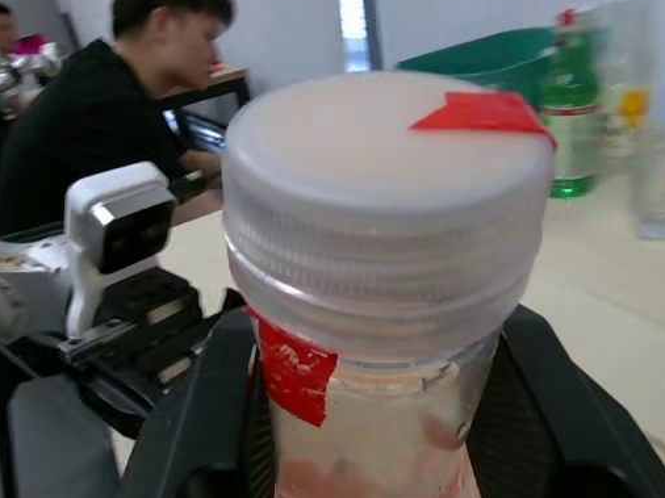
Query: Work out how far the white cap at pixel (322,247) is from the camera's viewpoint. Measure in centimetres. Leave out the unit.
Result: 5.4
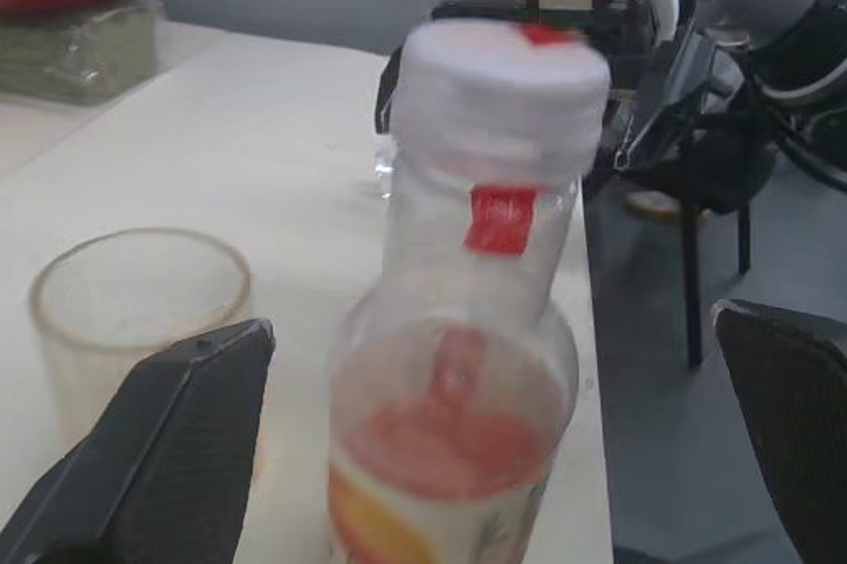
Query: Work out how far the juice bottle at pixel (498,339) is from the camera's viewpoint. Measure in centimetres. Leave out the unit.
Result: 14.0
